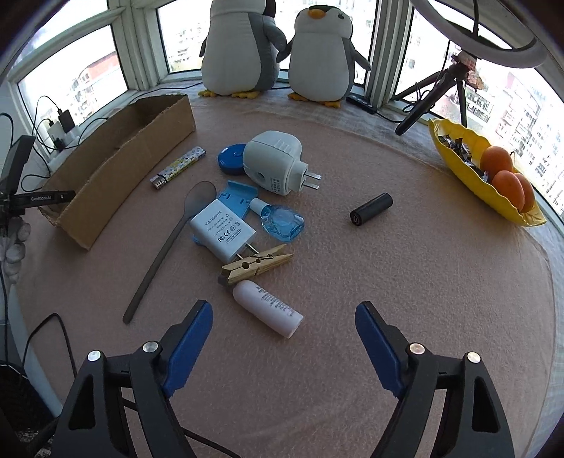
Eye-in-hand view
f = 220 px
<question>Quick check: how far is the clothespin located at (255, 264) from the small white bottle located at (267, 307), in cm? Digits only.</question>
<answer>3.4</answer>
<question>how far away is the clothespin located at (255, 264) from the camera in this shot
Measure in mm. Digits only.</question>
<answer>161</answer>
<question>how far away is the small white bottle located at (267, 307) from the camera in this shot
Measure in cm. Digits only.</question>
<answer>14.6</answer>
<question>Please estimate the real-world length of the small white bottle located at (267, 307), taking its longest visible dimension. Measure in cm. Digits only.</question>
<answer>5.3</answer>
